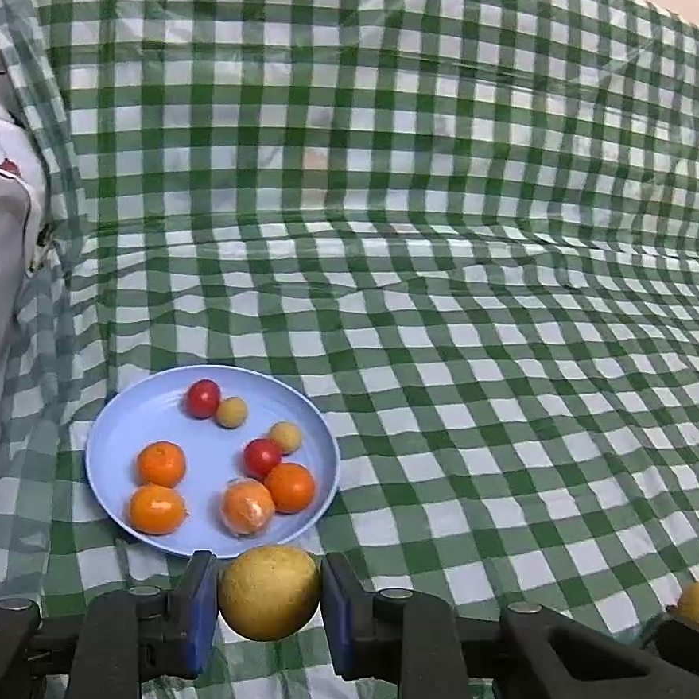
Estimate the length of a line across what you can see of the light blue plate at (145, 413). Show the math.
Physical size: about 19.4 cm
Edges: (85, 453), (339, 468)
Size in pixels = sqrt((339 - 85)^2 + (468 - 453)^2) = 254 px
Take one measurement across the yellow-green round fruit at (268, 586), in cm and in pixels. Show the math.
Physical size: about 2.3 cm
Edges: (268, 546), (268, 641)
Size in pixels = 641 - 546 = 95 px
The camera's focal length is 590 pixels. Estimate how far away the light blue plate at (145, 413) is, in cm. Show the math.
Depth = focal length * physical size / size in pixels = 590 * 19.4 / 254 = 45.1 cm
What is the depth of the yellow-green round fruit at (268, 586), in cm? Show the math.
Depth = focal length * physical size / size in pixels = 590 * 2.3 / 95 = 14.3 cm
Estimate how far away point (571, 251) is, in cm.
76.4
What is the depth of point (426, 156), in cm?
73.1
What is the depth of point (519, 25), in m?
0.632
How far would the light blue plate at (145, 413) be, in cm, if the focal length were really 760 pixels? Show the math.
Depth = focal length * physical size / size in pixels = 760 * 19.4 / 254 = 58.0 cm
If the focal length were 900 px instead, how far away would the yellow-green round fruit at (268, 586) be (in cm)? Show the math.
Depth = focal length * physical size / size in pixels = 900 * 2.3 / 95 = 21.8 cm
